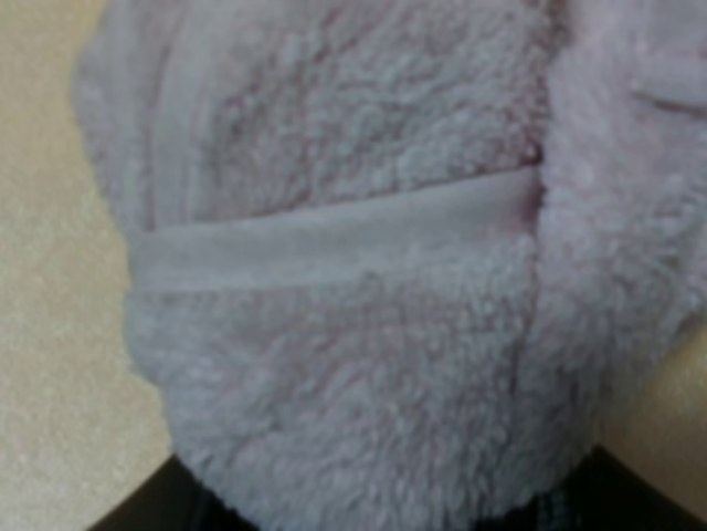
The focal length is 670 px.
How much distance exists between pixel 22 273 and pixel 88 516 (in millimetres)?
60

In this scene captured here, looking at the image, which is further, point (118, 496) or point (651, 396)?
point (118, 496)

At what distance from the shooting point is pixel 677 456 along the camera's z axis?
14.3 centimetres

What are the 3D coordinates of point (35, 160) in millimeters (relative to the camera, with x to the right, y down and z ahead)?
(-68, -22, 145)

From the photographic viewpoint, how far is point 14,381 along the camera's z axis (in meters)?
0.157

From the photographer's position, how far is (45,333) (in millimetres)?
154

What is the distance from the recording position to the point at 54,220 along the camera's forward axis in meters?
0.148

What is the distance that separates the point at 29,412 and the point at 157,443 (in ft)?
0.102

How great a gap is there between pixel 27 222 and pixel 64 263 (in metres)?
0.012

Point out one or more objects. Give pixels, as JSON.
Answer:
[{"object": "plush", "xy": [365, 253]}]

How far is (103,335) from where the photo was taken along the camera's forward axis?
152 millimetres

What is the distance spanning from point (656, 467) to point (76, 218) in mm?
134

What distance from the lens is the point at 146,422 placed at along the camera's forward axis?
15.6 cm

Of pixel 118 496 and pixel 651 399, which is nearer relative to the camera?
pixel 651 399

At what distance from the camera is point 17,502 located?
6.46 inches

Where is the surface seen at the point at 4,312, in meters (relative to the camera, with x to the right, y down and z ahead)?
(-0.079, 0.010, 0.154)

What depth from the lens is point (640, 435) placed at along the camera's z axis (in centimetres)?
14.2
